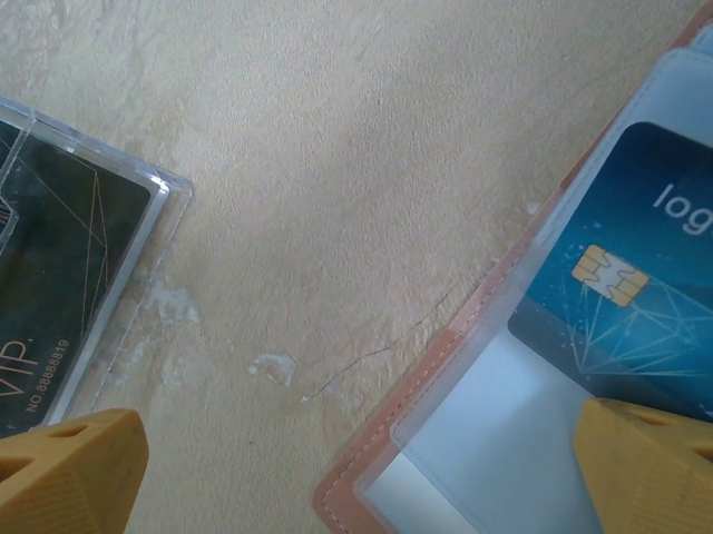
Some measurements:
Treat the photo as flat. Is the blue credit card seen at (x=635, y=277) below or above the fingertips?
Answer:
The blue credit card seen at (x=635, y=277) appears above the fingertips in the photo.
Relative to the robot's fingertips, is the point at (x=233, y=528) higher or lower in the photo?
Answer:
The point at (x=233, y=528) is lower in the photo.
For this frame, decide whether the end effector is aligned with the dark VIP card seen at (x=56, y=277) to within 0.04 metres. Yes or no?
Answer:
no
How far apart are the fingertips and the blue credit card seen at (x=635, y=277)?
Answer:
Straight-line range from the fingertips to the blue credit card seen at (x=635, y=277): 65 millimetres.
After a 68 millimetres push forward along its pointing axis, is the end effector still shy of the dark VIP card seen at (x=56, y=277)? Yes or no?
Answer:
no
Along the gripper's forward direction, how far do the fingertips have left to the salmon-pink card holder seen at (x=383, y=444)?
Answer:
The approach-axis offset between the TCP and the salmon-pink card holder seen at (x=383, y=444) is 10 millimetres.
